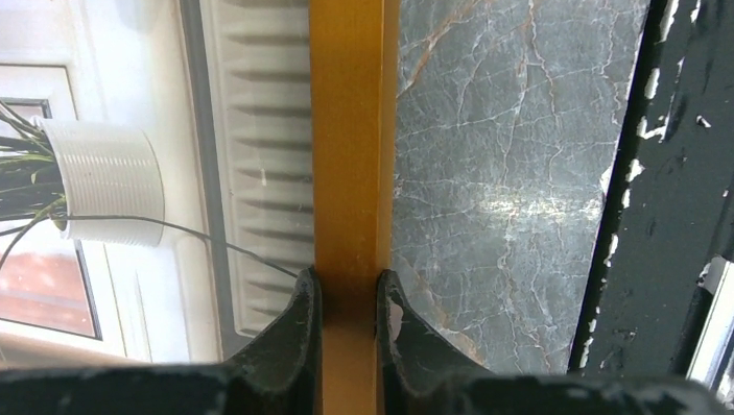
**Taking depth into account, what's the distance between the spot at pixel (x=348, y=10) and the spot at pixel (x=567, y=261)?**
0.152 m

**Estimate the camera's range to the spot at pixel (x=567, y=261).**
0.203 m

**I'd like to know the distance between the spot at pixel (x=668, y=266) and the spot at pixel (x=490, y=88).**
0.111 m

